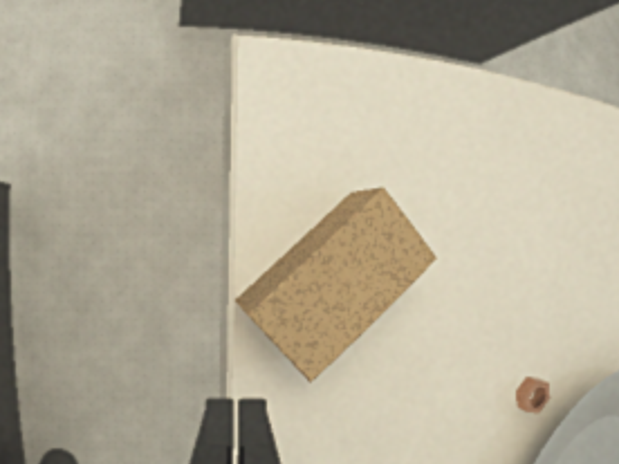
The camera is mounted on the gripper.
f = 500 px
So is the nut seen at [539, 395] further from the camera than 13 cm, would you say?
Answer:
yes
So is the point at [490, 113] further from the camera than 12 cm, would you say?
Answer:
yes
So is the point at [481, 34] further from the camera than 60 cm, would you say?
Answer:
yes
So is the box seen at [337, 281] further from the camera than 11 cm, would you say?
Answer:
yes
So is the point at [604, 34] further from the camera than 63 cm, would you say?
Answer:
yes
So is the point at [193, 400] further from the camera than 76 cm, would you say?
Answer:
yes
